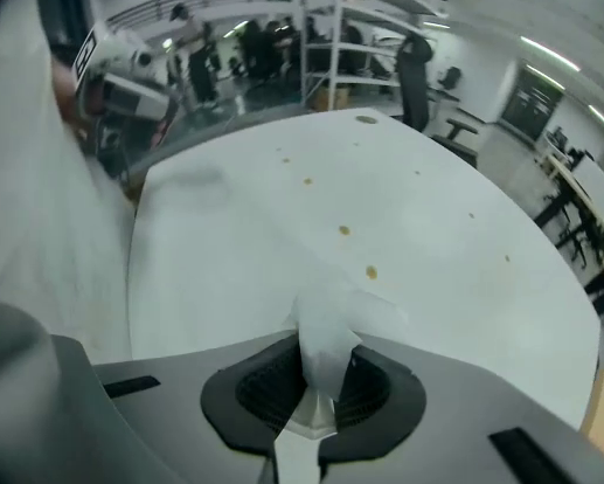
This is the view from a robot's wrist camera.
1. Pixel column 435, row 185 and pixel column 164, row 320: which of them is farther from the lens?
Pixel column 435, row 185.
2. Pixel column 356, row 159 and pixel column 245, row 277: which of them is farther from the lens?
Pixel column 356, row 159.
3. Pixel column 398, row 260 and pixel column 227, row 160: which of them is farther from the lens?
Pixel column 227, row 160.
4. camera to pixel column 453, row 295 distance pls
13.0cm.
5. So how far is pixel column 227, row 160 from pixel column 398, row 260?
30.4cm.
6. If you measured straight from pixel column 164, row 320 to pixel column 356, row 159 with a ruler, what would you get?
32.6cm.
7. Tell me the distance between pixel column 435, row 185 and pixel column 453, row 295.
17.4cm.
